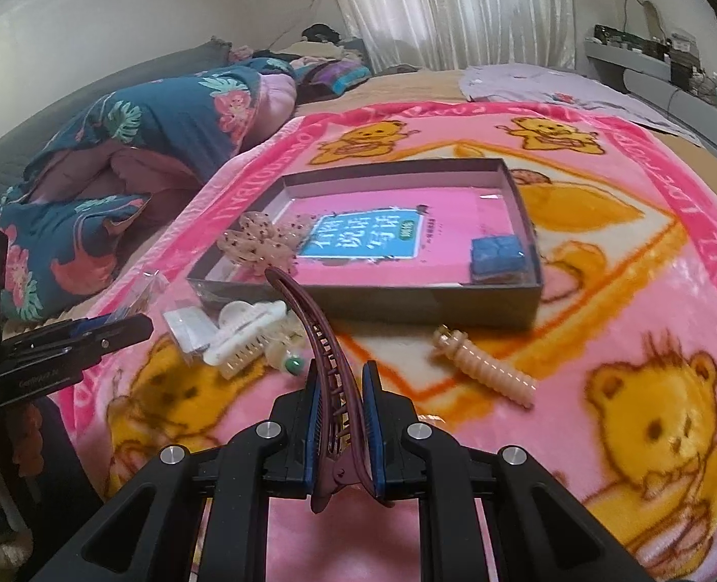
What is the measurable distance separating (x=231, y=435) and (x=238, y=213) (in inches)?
14.87

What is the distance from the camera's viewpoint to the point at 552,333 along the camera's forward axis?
0.19m

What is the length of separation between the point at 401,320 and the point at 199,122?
23.01 inches

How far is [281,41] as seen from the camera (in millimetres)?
1968

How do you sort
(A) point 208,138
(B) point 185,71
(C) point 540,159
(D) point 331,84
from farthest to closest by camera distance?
1. (B) point 185,71
2. (D) point 331,84
3. (A) point 208,138
4. (C) point 540,159

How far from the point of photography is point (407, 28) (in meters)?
1.91

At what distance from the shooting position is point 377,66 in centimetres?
221.4

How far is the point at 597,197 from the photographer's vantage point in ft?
0.95

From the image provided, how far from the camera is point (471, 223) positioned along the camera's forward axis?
0.30 m

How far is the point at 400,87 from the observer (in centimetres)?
105.6

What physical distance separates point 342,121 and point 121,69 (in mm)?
1529

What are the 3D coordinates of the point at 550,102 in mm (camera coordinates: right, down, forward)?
(515, -496, 595)

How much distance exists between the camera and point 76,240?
0.38 m

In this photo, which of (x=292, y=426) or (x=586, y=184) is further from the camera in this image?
(x=586, y=184)

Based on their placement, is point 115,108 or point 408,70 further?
point 408,70

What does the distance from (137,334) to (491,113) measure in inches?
28.68

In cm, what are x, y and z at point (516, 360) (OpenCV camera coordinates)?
(10.4, 4.6, 18.3)

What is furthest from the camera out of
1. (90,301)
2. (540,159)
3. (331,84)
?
(331,84)

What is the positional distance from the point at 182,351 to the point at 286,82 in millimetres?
1147

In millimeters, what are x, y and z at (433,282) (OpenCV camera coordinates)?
(61, -7, 250)

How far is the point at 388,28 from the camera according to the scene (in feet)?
6.40

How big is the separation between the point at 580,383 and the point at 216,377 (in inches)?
10.48

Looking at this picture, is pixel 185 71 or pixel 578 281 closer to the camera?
pixel 578 281
